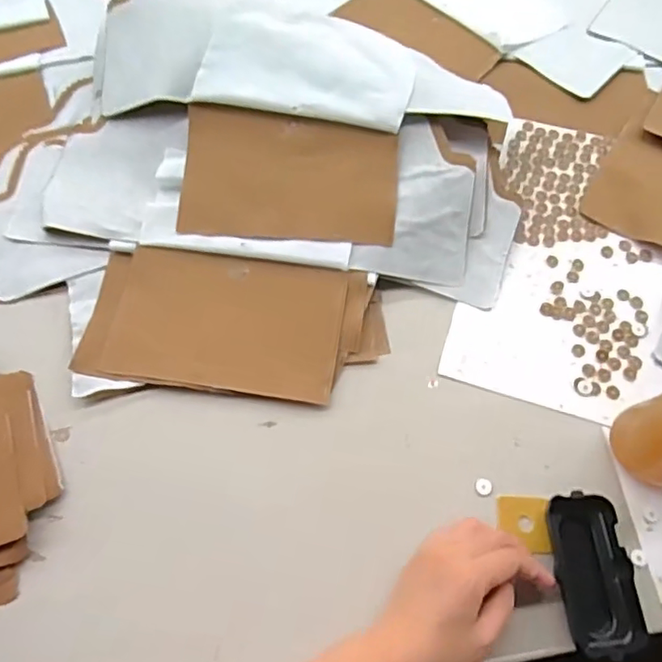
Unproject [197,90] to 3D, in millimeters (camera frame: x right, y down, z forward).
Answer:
(-127, -229, 559)

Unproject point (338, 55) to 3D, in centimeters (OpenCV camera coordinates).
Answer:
(0.8, -26.2, 55.6)

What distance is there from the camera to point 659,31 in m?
0.654

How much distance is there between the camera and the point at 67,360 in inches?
20.06

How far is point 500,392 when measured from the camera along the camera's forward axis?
49.6 cm

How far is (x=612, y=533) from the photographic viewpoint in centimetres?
42.4

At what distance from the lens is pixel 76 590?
436 millimetres

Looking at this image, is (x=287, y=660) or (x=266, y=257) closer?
(x=287, y=660)

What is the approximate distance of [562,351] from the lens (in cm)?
51.0

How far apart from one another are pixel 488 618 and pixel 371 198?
0.363 meters

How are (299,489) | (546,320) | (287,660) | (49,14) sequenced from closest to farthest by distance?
(287,660) → (299,489) → (546,320) → (49,14)

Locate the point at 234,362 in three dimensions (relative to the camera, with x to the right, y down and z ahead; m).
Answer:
(-0.083, 0.028, 0.502)

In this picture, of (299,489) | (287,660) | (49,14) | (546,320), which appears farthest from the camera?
(49,14)

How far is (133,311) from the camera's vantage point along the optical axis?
53.0 cm

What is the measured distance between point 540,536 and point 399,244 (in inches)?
10.90

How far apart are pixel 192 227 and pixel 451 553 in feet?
1.208

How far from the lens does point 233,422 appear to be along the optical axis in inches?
19.27

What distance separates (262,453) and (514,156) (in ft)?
1.305

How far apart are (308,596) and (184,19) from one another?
53.0cm

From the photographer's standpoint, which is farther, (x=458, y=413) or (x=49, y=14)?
(x=49, y=14)

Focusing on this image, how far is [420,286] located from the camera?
1.771ft

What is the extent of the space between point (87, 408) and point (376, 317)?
0.865 ft

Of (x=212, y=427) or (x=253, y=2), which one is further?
(x=253, y=2)
